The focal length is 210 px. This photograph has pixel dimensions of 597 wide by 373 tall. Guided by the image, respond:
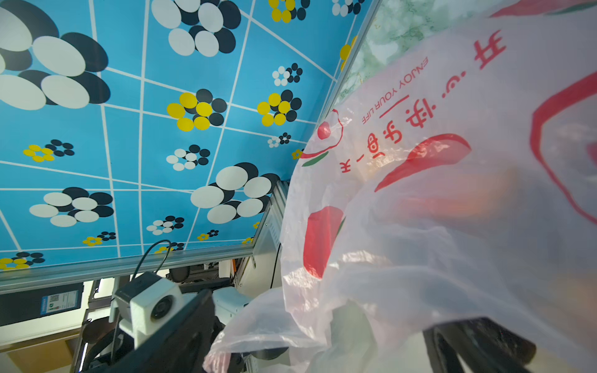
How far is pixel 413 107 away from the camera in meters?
0.17

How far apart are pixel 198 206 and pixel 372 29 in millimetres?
544

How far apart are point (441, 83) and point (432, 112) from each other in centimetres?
1.9

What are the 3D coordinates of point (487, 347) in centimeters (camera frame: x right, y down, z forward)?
(5.0, 4.6, 6.1)

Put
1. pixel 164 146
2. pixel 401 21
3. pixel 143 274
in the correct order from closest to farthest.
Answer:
pixel 143 274
pixel 401 21
pixel 164 146

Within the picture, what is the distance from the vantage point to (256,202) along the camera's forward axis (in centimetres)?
63.1

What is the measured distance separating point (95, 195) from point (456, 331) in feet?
2.00

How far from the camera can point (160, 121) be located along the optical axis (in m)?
0.39

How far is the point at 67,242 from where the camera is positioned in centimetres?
46.3

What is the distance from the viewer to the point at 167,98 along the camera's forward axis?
0.37 metres

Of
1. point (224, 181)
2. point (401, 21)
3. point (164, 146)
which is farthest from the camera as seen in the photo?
point (224, 181)

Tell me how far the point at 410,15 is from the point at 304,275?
0.35 m

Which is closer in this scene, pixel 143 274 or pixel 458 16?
pixel 143 274

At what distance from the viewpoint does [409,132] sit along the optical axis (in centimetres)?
16.9

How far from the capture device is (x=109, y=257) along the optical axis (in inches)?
21.11

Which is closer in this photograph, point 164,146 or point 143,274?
point 143,274

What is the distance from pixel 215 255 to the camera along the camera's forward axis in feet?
2.22

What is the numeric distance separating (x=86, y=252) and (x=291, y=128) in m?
0.57

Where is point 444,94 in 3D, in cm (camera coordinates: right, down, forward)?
(9.1, -5.8, 14.7)

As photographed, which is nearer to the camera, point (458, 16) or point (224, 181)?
point (458, 16)

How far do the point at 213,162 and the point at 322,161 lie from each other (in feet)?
1.18

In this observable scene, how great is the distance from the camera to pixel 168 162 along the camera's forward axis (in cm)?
44.2

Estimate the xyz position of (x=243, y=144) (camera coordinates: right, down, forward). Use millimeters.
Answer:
(-167, -82, 490)
